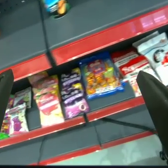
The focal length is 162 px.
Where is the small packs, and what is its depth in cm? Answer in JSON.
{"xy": [74, 89], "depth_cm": 78.6}
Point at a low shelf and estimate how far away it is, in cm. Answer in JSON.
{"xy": [128, 29], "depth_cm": 36.9}
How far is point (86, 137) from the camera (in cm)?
104.6
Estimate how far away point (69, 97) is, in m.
0.774
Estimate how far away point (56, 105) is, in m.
0.762
